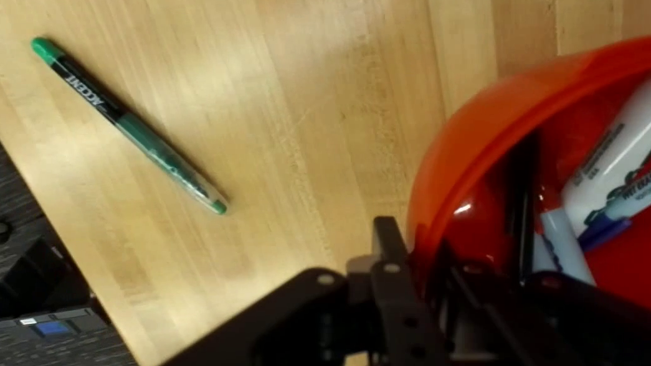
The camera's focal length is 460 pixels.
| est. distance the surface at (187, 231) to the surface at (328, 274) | 19.6cm |
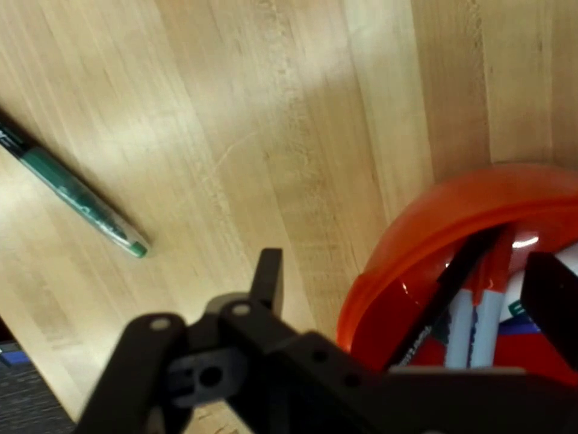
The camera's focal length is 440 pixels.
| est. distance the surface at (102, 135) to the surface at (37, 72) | 4.0cm |
